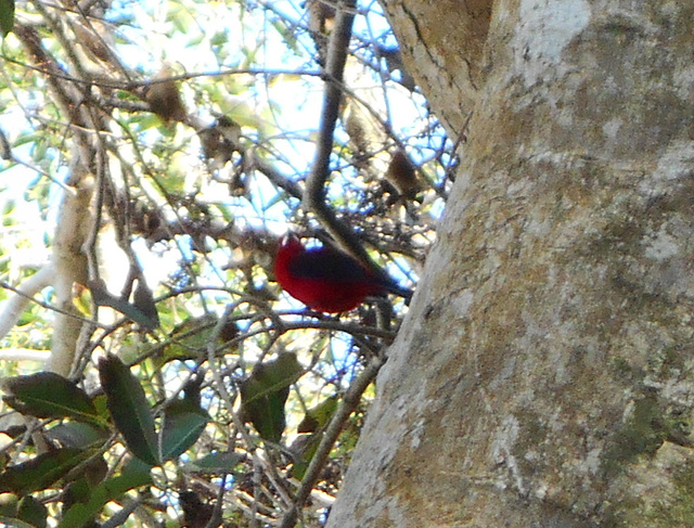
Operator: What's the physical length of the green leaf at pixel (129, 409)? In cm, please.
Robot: 12 cm.
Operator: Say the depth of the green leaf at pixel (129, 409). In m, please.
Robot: 1.38 m.
